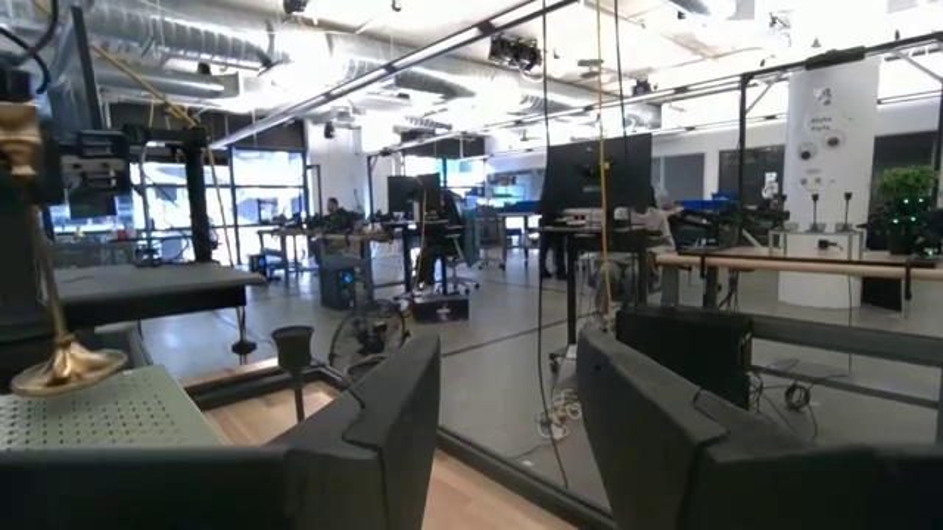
Question: Would a 10 cm advance of the TCP along its approach vector fall short of the black holder at (x=292, y=337)?
Answer: Yes.

Question: How far laterally do the gripper fingers have to travel to be aligned with the black holder at (x=292, y=337) in cm? Leave out the unit. Count right as positive.
Answer: -14.0

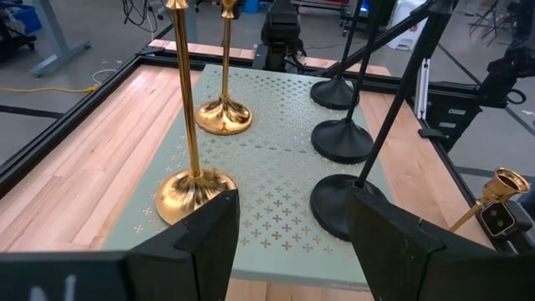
Question: Would a 6 cm advance of the TCP along its approach vector fall short of the black holder at (x=329, y=191)?
Answer: Yes.

Question: How far laterally do the gripper fingers have to travel to be aligned with the black holder at (x=329, y=191) in cm? Leave out the unit. Count right as positive.
Answer: +4.2

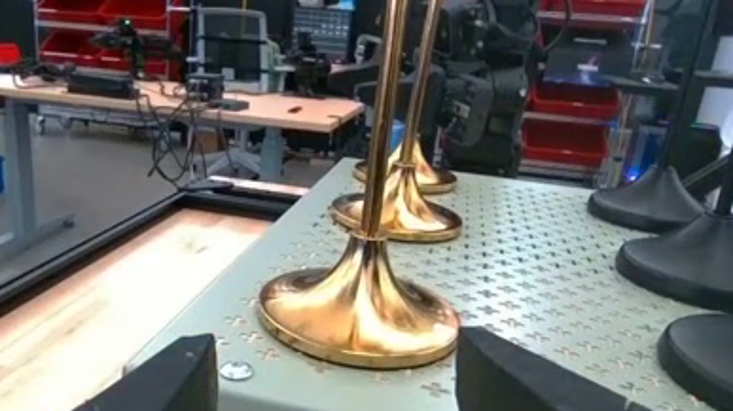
Question: Would a 50 cm advance of the TCP along its approach vector fall short of the black holder at (x=652, y=205)?
Answer: No.

Question: How far laterally do the gripper fingers have to travel to be aligned with the black holder at (x=652, y=205) in cm? Leave out the unit. Use signs: + is right.
Answer: +19.5

